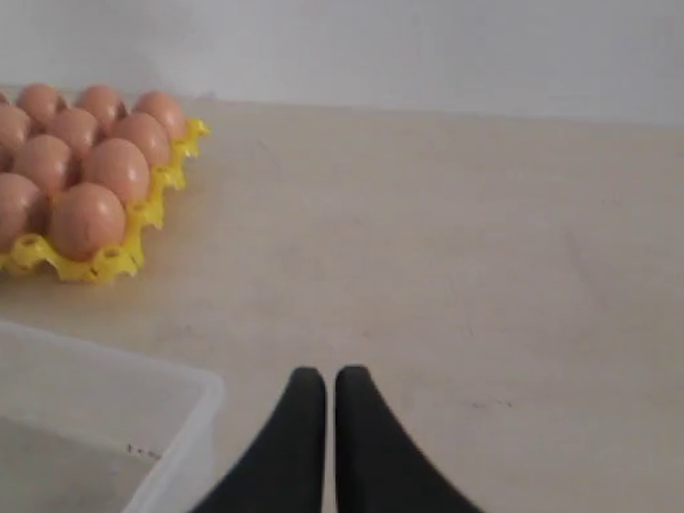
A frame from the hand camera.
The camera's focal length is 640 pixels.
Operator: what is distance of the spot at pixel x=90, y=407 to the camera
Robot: It's roughly 322 mm from the lens.
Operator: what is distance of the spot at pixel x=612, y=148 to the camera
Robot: It's roughly 616 mm from the lens.
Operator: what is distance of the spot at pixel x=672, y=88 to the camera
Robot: It's roughly 627 mm from the lens.
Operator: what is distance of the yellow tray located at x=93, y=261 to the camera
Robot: It's roughly 397 mm from the lens.
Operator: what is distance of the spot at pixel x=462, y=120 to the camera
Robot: It's roughly 662 mm from the lens.
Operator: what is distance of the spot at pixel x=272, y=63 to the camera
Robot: It's roughly 656 mm from the lens.
